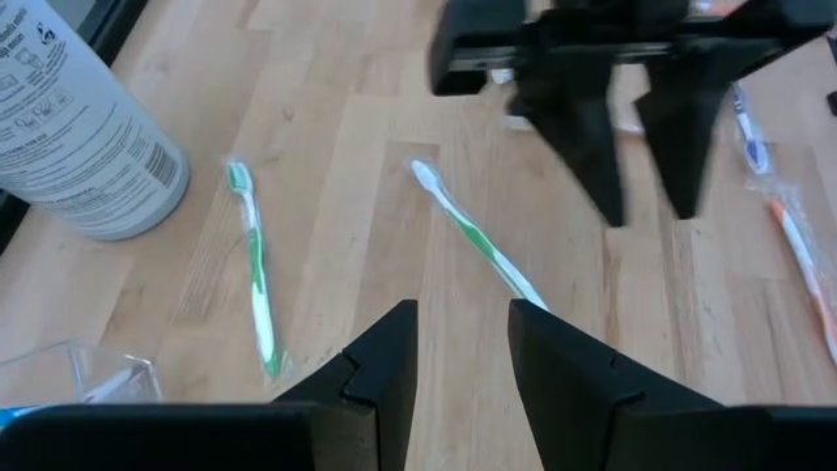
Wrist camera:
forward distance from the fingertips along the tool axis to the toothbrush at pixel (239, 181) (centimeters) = 25.4
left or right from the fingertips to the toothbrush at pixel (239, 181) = left
